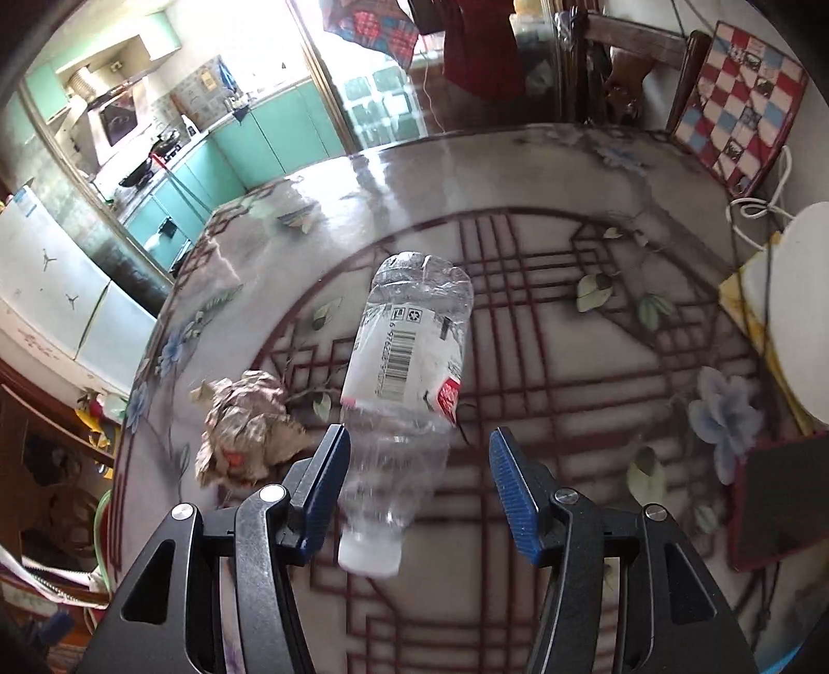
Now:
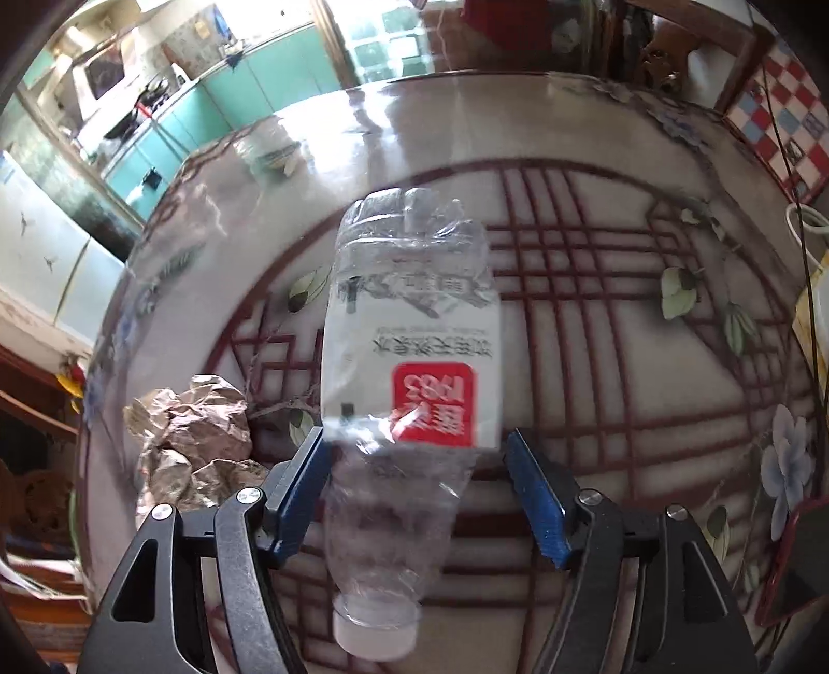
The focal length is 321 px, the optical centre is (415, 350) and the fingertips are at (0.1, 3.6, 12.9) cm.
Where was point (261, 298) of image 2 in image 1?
[291, 322]
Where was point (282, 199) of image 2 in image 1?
[302, 250]
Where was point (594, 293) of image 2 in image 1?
[522, 300]
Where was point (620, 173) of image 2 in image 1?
[553, 209]
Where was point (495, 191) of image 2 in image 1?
[454, 238]
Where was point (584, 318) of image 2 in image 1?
[513, 318]
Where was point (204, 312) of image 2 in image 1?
[245, 334]
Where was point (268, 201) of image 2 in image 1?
[291, 252]
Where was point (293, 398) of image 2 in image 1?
[316, 385]
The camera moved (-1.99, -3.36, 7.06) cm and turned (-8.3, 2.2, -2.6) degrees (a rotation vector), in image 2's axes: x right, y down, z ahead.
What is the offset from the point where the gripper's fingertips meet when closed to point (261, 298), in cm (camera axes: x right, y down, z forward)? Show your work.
In image 1: (291, 322)
Lens distortion: too large to triangulate
Depth by eye: about 17.7 cm
Right of the camera: about -9.4 cm
Down from the camera: about -3.2 cm
Offset = (right, down, depth) - fingertips = (-9.4, -3.2, 17.7) - (0.1, 3.6, 12.9) = (-9.5, -6.8, 4.8) cm
Between the fingers? no
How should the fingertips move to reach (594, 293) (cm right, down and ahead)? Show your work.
In image 1: (522, 300)
Lens distortion: too large to triangulate
Depth by eye: about 13.8 cm
Right of the camera: about 8.8 cm
Down from the camera: about -2.8 cm
Offset = (right, down, depth) - fingertips = (8.8, -2.8, 13.8) - (0.1, 3.6, 12.9) = (8.7, -6.4, 0.9) cm
Between the fingers? no
